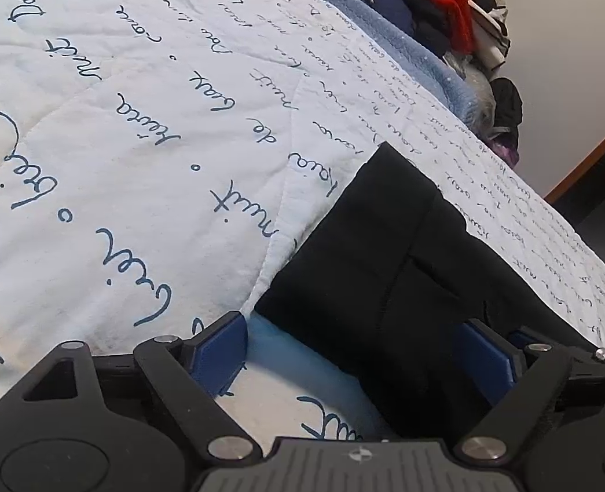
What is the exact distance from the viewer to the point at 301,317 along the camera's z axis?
17.2cm

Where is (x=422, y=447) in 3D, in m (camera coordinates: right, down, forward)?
(0.019, 0.033, 0.065)

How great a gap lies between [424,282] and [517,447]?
0.138m

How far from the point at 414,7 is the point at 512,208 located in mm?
1547

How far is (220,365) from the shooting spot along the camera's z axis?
13.1cm

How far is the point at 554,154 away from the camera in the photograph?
2319mm

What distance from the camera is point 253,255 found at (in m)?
0.194

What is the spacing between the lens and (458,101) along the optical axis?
1.094 metres

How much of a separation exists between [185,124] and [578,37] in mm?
2682

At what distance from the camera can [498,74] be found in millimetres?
2272

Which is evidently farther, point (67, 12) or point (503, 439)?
point (67, 12)

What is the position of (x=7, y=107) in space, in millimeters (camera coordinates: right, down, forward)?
(-135, -58, 156)

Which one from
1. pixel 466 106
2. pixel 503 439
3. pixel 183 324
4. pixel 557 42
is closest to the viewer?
pixel 503 439

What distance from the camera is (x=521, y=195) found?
0.659m

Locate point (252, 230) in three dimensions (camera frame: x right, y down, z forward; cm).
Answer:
(-2.4, -0.7, 20.4)

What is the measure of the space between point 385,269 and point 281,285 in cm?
4.8

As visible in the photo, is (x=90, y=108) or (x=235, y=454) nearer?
(x=235, y=454)

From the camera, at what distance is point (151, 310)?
14.5 cm

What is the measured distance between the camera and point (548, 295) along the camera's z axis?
0.397 meters

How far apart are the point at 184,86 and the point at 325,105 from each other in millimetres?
149

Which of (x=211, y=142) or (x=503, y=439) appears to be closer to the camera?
(x=503, y=439)

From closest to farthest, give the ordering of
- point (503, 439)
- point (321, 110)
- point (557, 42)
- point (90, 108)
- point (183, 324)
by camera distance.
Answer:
1. point (503, 439)
2. point (183, 324)
3. point (90, 108)
4. point (321, 110)
5. point (557, 42)

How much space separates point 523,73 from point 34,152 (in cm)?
268.4
